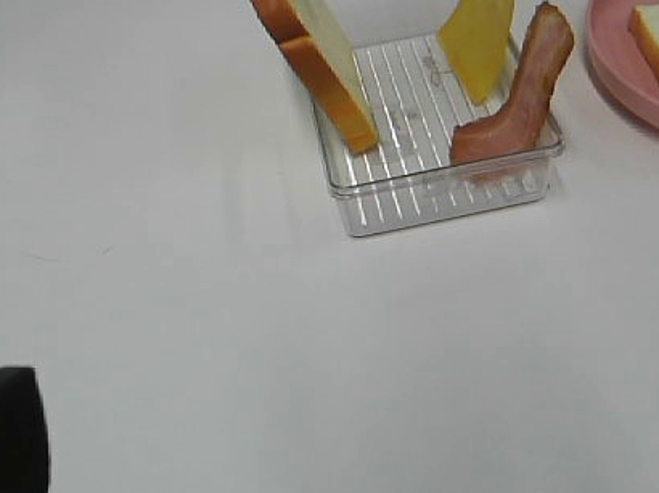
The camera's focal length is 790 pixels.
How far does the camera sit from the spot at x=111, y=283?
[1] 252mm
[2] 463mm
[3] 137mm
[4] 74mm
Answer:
2
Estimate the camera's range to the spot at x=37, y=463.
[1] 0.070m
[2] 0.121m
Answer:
2
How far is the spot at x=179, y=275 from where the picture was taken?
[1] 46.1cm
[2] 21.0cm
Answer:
1
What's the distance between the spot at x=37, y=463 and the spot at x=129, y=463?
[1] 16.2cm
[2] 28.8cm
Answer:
2
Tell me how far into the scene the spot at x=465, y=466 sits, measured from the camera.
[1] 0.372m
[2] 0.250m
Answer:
1
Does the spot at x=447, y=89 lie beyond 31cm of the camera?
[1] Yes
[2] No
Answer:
1
